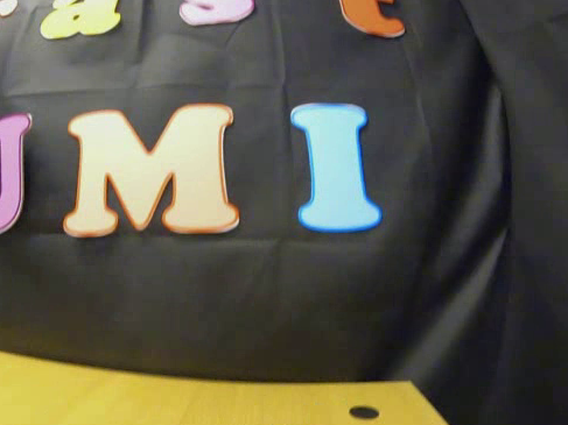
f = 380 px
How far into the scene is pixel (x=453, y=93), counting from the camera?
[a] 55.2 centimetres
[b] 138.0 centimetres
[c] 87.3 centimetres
[c] 87.3 centimetres
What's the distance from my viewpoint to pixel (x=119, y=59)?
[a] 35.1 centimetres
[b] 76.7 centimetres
[b] 76.7 centimetres
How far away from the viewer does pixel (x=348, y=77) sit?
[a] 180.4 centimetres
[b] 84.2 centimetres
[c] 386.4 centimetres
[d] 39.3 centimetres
[b] 84.2 centimetres
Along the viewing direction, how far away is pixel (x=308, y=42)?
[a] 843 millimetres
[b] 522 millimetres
[a] 843 millimetres
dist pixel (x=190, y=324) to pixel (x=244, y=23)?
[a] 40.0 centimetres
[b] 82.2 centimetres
[b] 82.2 centimetres
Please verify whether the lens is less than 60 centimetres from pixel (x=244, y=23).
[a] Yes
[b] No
[b] No
